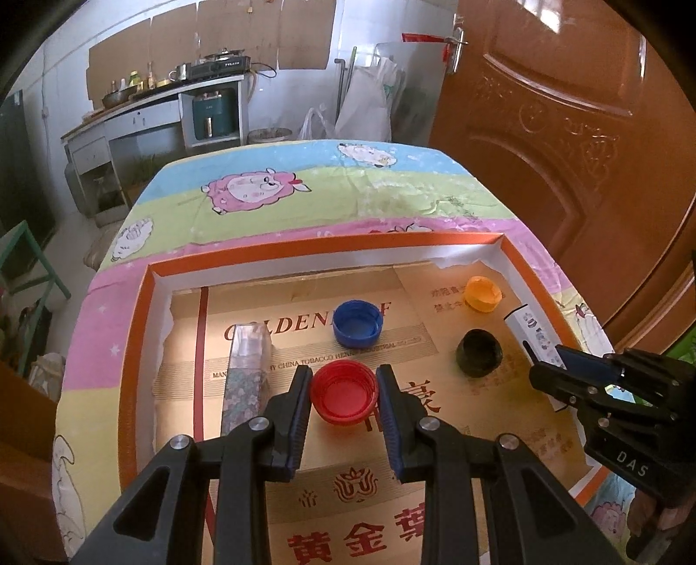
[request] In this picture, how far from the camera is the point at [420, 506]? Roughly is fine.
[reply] Somewhere near 0.11 metres.
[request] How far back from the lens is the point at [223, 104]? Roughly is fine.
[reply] It's about 1.04 metres away.
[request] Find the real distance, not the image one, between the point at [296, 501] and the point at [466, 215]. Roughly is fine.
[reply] 0.33 metres
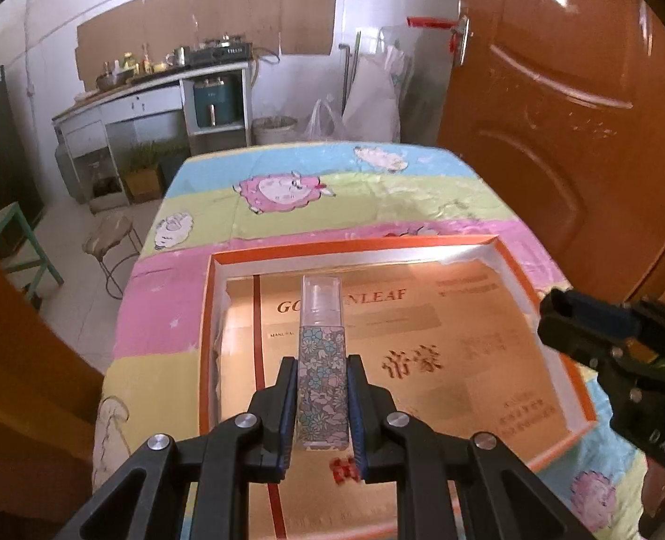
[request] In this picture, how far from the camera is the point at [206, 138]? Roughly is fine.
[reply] Somewhere near 1.40 metres.
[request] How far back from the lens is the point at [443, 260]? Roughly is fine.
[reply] It's about 0.29 metres away.
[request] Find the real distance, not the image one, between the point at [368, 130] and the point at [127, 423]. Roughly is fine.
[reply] 1.42 metres
